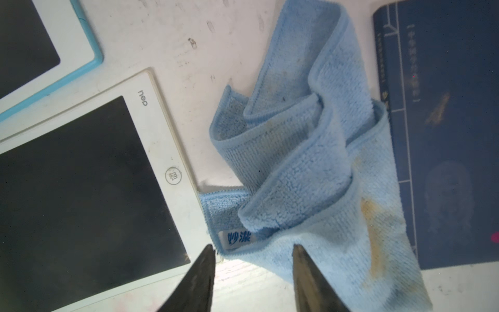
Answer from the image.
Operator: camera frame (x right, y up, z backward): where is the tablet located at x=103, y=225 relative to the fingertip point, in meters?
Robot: (-0.126, -0.006, -0.054)
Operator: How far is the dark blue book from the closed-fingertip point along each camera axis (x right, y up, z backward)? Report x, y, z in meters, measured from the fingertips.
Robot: (0.128, 0.125, -0.024)
